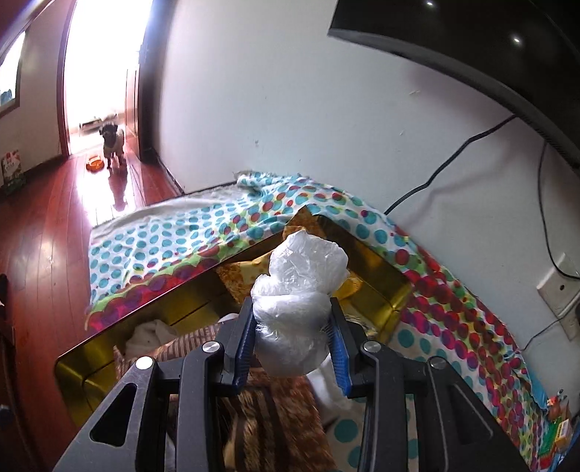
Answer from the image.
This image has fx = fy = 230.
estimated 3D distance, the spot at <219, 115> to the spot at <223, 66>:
0.191 meters
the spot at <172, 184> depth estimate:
1.353 meters
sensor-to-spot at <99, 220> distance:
1.032 meters
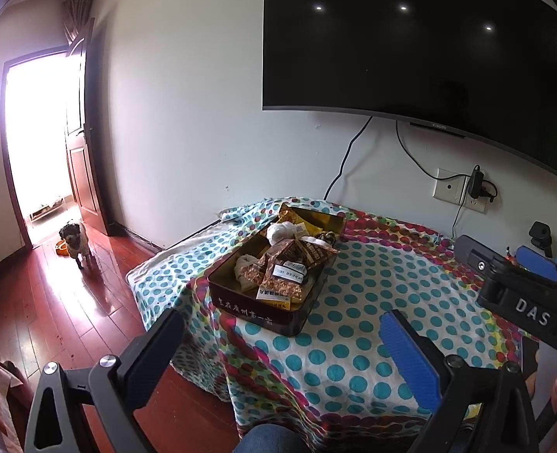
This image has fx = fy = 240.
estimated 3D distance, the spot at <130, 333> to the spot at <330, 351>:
1.085 meters
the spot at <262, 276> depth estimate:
0.363 meters
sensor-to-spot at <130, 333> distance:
0.934 meters
